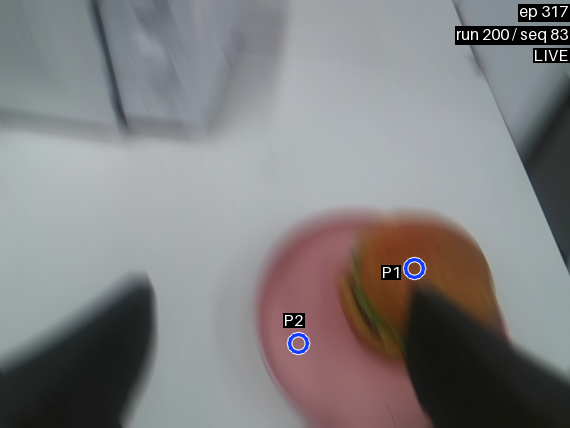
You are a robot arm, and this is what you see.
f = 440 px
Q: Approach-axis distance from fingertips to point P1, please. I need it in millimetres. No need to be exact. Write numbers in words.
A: One hundred seventy-one millimetres
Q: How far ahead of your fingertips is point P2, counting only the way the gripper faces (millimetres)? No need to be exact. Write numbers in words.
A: One hundred ninety-six millimetres
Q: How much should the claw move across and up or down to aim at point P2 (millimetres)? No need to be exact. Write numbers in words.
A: Right: fifteen millimetres and down: one hundred sixty-eight millimetres
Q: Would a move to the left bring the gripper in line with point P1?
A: No
